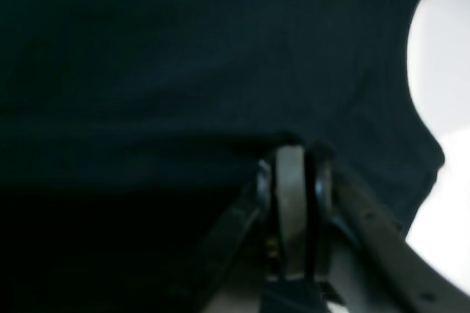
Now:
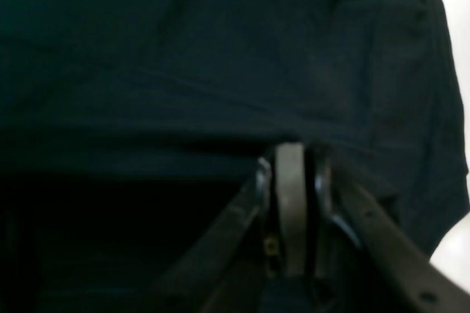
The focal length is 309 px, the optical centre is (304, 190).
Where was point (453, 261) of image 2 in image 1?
[425, 24]
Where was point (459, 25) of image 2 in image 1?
out of view
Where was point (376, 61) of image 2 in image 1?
out of view
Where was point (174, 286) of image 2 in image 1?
on the gripper
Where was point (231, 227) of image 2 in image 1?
on the gripper
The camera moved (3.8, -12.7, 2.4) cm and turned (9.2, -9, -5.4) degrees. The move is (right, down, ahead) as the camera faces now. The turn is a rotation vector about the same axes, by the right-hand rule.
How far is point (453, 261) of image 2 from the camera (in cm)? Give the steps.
In image 1: (425, 24)
Lens distortion: small
Corrected for the turn = (425, 24) rotated by (-9.2, 9, 5.4) degrees = (488, 87)
Shift in y = 87 - 261 = -174 px
Pixels from centre = 87 - 190 = -103 px
Depth = (focal length * move down - pixels from centre * move ahead) / shift = (309 * (-12.7) - (-103) * 2.4) / (-174) = (-3924.3 - (-247.2)) / (-174) = -3677.1 / (-174) = 21.1 cm
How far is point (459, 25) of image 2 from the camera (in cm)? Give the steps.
In image 1: out of view, so can't triangulate
Depth ≈ 25.8 cm
